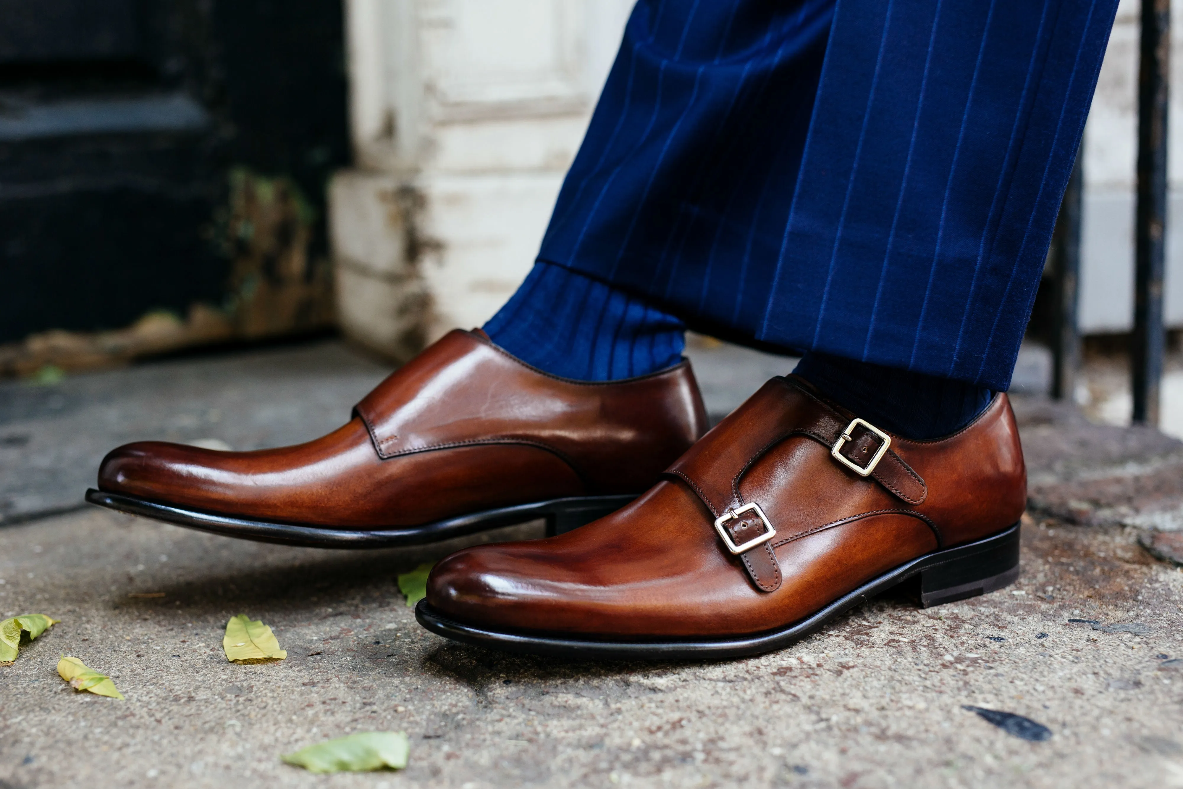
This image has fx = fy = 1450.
would the double monk strap shoe at [427, 458] be more than 18 centimeters across
(Y/N)
N

I'm curious how long the dark shoe sole at [931, 589] is. [cm] Leave out the unit.
27.6

Tell me which is bigger: the yellow fallen leaf at [355, 753] or the double monk strap shoe at [427, 458].
double monk strap shoe

What distance is the double monk strap shoe at [427, 458] from the camera at? [cm] Leave out the unit.
70.7

Say the depth of the navy ribbed sock at [586, 329]. [cm] Leave out the unit.
76.9

